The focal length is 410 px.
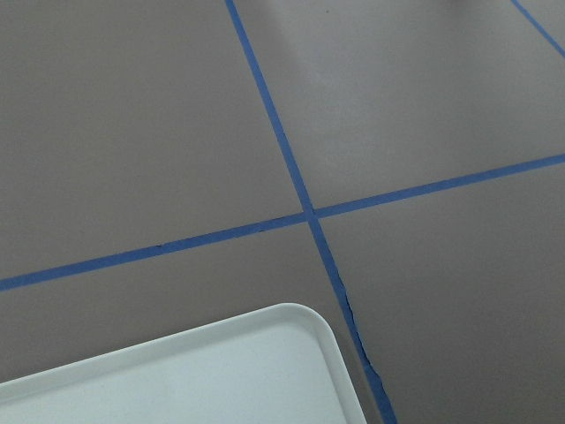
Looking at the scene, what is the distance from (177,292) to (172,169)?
12.2 cm

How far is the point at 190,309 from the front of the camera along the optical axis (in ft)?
1.052

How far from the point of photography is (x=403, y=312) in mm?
333

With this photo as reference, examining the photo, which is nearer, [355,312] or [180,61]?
[355,312]

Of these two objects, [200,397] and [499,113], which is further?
[499,113]

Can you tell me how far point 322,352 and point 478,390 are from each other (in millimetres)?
120

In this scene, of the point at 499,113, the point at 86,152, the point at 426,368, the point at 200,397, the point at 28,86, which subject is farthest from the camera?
the point at 499,113

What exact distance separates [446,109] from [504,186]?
10.7cm

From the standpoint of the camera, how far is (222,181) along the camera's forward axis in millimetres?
383

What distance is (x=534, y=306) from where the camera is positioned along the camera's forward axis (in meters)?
0.344

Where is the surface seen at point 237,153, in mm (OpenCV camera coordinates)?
(-44, -60, 401)

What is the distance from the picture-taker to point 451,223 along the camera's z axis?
379 millimetres

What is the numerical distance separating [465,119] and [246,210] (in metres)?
0.265

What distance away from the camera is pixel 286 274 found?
0.342 m

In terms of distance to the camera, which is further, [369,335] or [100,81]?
[100,81]

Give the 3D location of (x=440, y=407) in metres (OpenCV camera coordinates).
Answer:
(0.115, 0.141, 0.299)

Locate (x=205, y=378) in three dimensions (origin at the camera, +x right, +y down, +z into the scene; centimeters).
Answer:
(-5.6, 11.8, 29.5)

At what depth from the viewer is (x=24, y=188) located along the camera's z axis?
36.2 cm

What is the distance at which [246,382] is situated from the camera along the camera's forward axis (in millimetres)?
296

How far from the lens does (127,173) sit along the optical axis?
1.243 ft

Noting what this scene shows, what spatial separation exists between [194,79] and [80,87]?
0.385ft

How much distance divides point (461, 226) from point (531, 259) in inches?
2.59

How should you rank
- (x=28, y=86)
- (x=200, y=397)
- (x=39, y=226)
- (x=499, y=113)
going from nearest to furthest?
(x=200, y=397) < (x=39, y=226) < (x=28, y=86) < (x=499, y=113)
